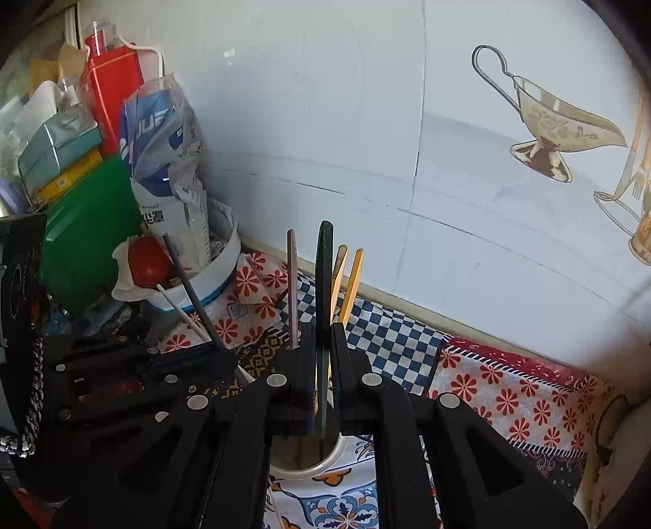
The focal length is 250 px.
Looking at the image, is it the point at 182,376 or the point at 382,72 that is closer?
the point at 182,376

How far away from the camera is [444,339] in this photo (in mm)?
288

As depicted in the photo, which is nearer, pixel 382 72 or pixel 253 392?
pixel 253 392

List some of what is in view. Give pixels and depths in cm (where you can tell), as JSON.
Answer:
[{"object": "cup", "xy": [338, 456], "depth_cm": 15.8}, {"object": "green chopstick", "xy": [324, 277], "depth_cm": 10.1}, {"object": "green board", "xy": [86, 236]}]

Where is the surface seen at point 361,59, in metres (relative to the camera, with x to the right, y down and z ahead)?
(0.033, -0.157, 0.137)

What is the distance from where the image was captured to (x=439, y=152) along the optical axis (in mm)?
162

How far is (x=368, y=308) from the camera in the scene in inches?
13.01

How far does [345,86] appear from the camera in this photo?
0.530 ft

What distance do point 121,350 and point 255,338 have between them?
229 millimetres

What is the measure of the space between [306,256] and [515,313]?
0.936 feet

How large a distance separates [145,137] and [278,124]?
13.4 cm

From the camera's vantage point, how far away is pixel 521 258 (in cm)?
17.3

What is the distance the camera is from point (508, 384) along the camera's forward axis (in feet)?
0.794

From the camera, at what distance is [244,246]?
1.331ft

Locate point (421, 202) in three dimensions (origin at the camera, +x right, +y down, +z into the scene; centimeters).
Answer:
(9.1, -5.8, 20.4)

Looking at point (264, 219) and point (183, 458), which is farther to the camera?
point (264, 219)

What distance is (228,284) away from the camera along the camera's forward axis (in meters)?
0.375

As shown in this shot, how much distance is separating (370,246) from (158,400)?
0.247 metres
